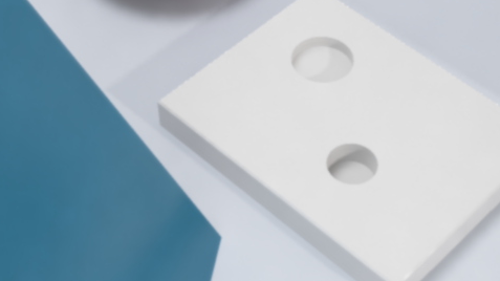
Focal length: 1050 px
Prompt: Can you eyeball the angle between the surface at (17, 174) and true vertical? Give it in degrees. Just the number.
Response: 26

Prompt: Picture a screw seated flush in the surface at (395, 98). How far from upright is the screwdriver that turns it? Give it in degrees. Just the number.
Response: 0

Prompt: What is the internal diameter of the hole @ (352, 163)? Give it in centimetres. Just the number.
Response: 1.2

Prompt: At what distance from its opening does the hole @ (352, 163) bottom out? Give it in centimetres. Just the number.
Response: 0.7

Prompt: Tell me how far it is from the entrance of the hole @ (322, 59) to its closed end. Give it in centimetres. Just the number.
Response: 0.4

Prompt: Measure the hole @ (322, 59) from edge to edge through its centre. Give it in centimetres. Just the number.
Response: 1.6

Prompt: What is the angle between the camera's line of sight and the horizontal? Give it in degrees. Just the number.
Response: 51

